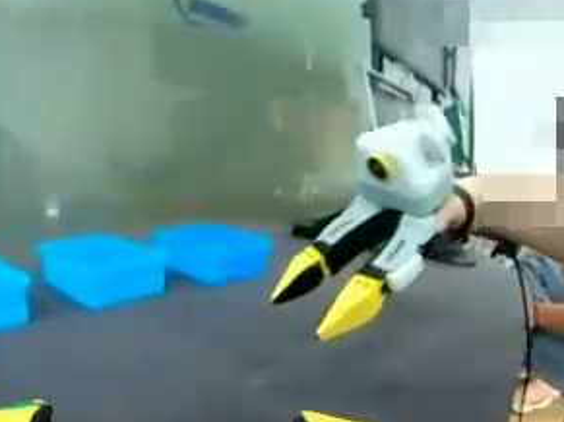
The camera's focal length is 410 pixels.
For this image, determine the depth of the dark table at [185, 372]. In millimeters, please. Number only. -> 315
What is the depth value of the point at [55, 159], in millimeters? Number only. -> 632
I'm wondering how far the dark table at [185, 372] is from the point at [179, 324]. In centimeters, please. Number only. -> 10.1
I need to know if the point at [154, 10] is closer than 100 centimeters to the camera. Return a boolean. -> True
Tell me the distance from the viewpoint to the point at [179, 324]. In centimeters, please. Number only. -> 41.1
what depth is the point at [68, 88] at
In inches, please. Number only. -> 25.0
